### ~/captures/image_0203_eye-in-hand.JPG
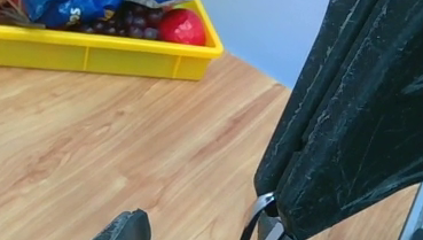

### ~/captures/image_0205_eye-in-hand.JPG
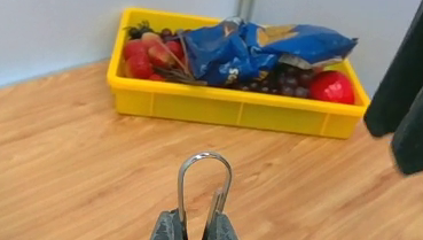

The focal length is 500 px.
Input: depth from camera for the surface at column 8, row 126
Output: Approx. 64.2 centimetres
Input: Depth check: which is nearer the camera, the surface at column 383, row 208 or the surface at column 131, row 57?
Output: The surface at column 383, row 208
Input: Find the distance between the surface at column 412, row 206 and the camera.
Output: Approx. 63.9 centimetres
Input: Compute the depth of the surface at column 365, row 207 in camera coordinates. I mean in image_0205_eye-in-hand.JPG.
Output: Approx. 62.4 centimetres
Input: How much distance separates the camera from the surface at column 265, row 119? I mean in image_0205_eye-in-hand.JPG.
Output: Approx. 71.2 centimetres
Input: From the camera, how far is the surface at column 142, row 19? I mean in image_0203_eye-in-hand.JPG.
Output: Approx. 67.0 centimetres
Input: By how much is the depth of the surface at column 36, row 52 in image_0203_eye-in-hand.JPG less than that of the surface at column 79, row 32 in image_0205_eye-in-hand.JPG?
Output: 18.6 centimetres
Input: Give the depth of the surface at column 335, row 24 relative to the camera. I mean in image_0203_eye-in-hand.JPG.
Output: Approx. 10.3 centimetres
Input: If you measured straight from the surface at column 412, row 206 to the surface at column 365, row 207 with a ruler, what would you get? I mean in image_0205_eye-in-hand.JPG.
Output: Approx. 6.8 centimetres
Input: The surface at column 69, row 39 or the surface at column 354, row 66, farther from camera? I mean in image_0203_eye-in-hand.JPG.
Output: The surface at column 69, row 39
